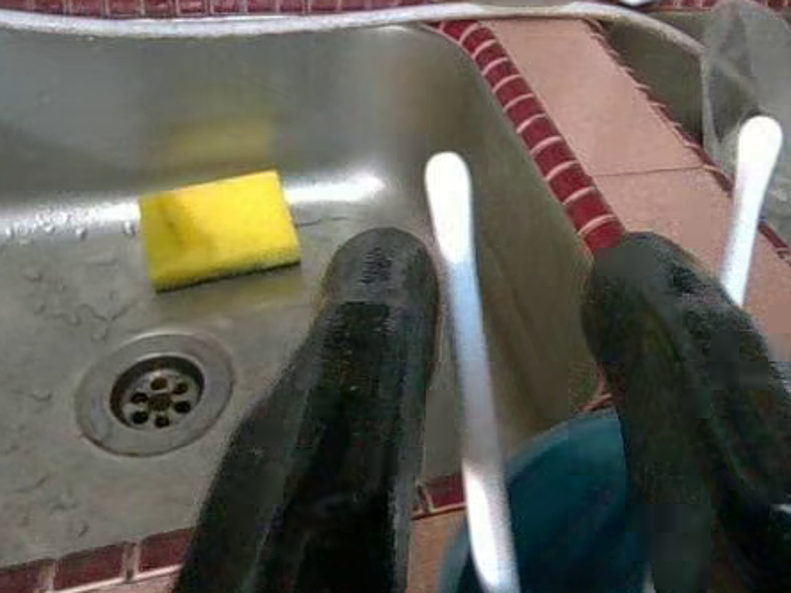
If this photo were rotated 180 degrees, which side would the yellow sponge be on, right or left?
Answer:
Right.
To move the yellow sponge to the centre of the picture, should it be slid right or left?
Answer:
Right.
